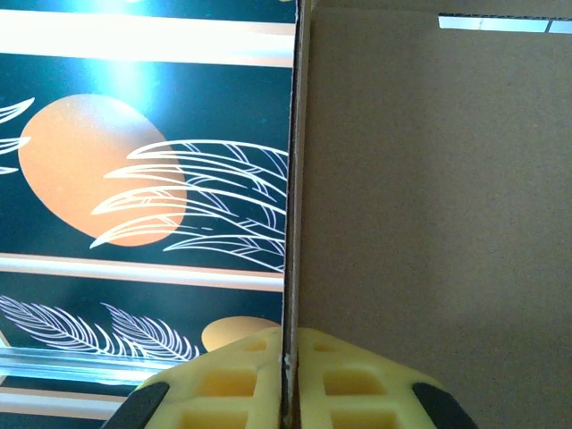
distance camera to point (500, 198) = 14.0 centimetres
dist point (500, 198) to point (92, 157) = 47.3 centimetres
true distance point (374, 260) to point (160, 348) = 67.1 centimetres
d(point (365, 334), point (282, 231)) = 39.5 centimetres
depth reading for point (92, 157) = 46.3 centimetres
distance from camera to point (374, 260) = 12.9 centimetres
